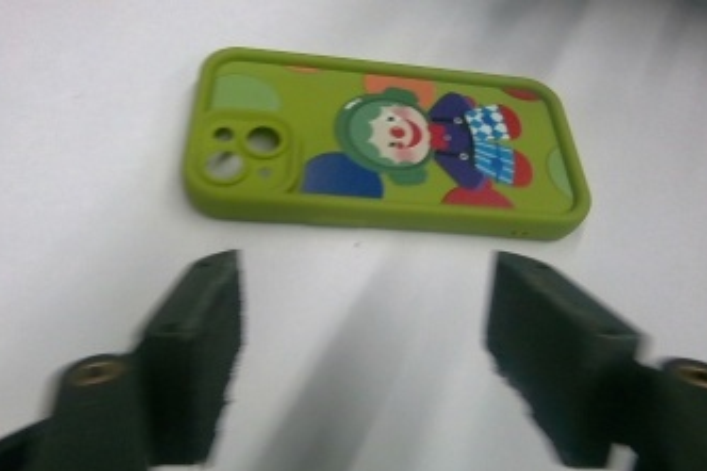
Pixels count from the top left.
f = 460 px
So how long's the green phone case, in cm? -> Around 15.1 cm
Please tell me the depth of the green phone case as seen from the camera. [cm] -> Around 17.5 cm
